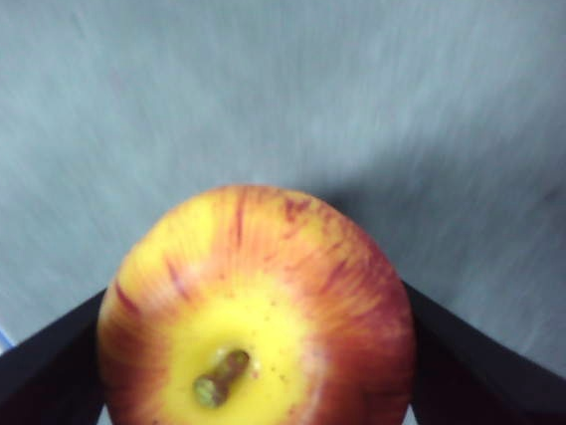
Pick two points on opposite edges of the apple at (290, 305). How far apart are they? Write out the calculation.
Actual size ~ 6.3 cm
Endpoints: (101, 305), (409, 305)
Size in the image = 409 - 101 = 308 px
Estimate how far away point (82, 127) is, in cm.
25.5
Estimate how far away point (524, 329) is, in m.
0.220
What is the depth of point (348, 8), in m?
0.248
